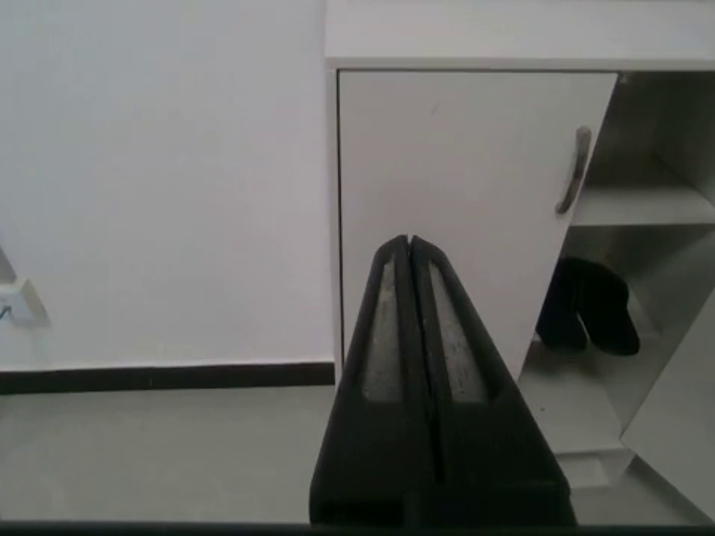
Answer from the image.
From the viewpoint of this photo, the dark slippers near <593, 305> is 70.3cm away.
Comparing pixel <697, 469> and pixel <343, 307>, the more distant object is pixel <697, 469>.
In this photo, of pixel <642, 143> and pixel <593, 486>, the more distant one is pixel <593, 486>.
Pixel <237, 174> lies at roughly 71.2cm from the camera.
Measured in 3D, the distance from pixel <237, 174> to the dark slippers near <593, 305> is 54.8cm.
